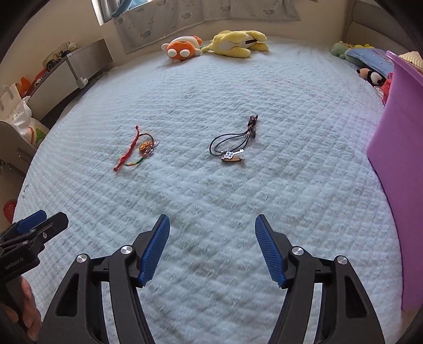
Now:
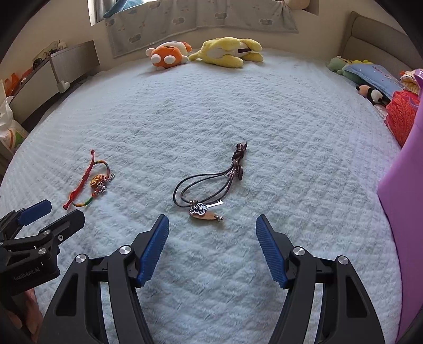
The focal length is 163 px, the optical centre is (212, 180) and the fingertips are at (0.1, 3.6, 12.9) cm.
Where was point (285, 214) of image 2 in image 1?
[287, 159]
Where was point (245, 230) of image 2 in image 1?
[260, 168]
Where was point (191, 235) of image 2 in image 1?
[223, 172]
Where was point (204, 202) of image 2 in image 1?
[231, 151]
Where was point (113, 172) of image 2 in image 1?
[157, 140]
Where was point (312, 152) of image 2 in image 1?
[307, 121]
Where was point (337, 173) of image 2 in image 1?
[328, 136]
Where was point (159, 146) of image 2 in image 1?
[192, 120]
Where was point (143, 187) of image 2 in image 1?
[185, 147]
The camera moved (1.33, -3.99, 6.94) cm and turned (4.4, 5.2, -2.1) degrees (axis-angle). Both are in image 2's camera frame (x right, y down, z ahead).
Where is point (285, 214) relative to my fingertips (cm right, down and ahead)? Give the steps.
Match in image 1: (287, 159)
Lens distortion: too large to triangulate
Estimated depth ≈ 13.5 cm
Right of the camera ≈ 6.6 cm
Down from the camera ≈ 3.0 cm
Offset = (right, down, depth) − fingertips = (6.6, 3.0, 13.5) − (0.1, 3.6, 12.9) = (6.5, -0.6, 0.6) cm
Between the fingers? no
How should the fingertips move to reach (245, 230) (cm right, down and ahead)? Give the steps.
Match in image 1: (260, 168)
Lens distortion: small
Corrected for the turn = (260, 168) rotated by (-4.4, -5.2, 2.1) degrees = (244, 182)
Disparity in y = 182 − 230 = -48 px
Pixels from centre = 182 − 180 = 2 px
Depth = (focal length × move down − pixels from centre × move ahead) / disparity = (163 × (-3.99) − 2 × 6.94) / (-48) = (-650.37 − 13.88) / (-48) = -664.25 / (-48) = 13.8 cm
Right of the camera ≈ 2.9 cm
Down from the camera ≈ 4.4 cm
Offset = (right, down, depth) − fingertips = (2.9, 4.4, 13.8) − (0.1, 3.6, 12.9) = (2.8, 0.8, 0.9) cm
Between the fingers? maybe
